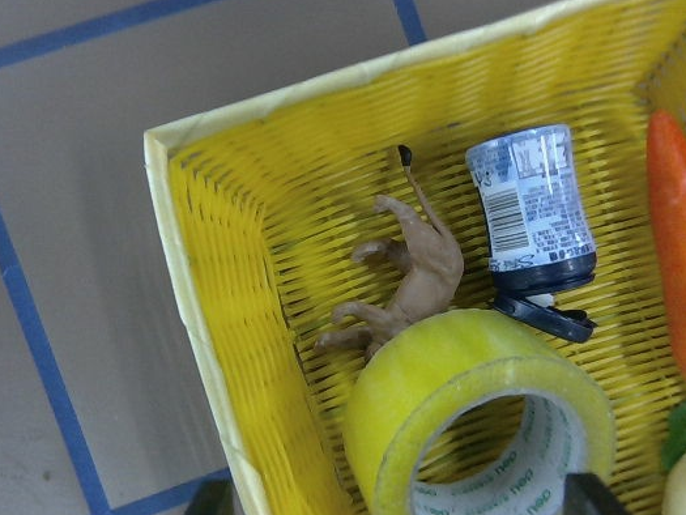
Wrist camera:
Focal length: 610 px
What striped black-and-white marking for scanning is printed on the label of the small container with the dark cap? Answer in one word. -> Barcode
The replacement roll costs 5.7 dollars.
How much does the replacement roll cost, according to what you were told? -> The replacement roll costs 5.7 dollars.
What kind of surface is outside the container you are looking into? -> It is a plain grey surface marked with blue lines.
Depth of the yellow tape roll at 478,445 minus depth of the spot at pixel 555,506 (cm)? -> The yellow tape roll at 478,445 is 4.4 centimeters farther back.
Pick the nearer of the spot at pixel 412,507 and the toy horse at 407,276. -> Pretty sure it's the spot at pixel 412,507.
Estimate how far from the lens the small bottle at 531,212 is. I need it in cm. -> Approximately 26.8 centimeters.
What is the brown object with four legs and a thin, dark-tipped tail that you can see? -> A toy animal figure
What's the straight distance from the small bottle at 531,212 over to the yellow tape roll at 478,445 (cm)? -> Straight line: 12.2 centimeters.
